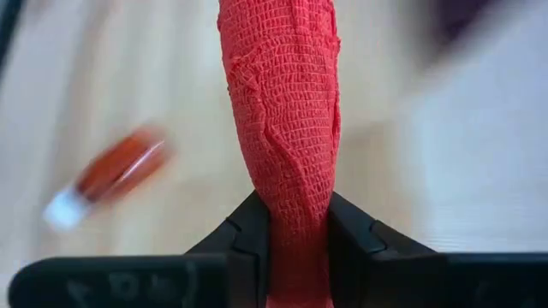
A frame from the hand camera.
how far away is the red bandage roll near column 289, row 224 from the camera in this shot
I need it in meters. 0.08
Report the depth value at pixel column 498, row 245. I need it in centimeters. 28
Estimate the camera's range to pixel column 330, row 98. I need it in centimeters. 8
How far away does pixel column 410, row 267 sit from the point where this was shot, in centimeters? 5
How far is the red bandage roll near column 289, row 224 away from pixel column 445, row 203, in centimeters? 27
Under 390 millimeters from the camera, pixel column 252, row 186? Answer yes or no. Yes
